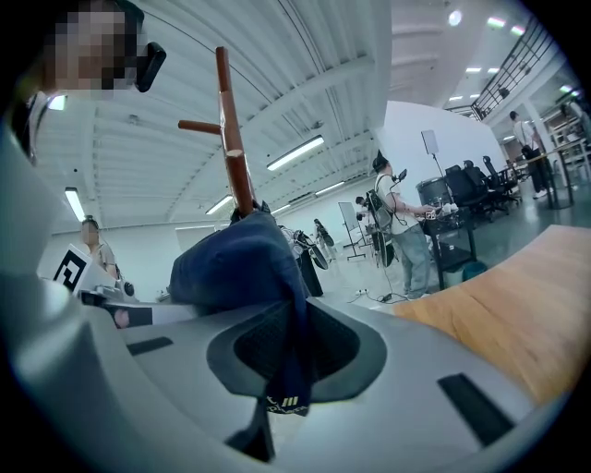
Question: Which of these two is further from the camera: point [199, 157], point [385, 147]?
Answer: Point [385, 147].

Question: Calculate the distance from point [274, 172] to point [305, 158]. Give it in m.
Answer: 0.88 metres.

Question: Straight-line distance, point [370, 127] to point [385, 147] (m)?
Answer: 0.57 metres.

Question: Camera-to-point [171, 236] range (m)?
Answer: 3.52 metres.

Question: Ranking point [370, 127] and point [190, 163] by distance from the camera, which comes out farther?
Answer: Point [370, 127].

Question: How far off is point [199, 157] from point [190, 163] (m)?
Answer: 0.24 metres.

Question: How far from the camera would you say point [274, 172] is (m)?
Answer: 3.51 metres.

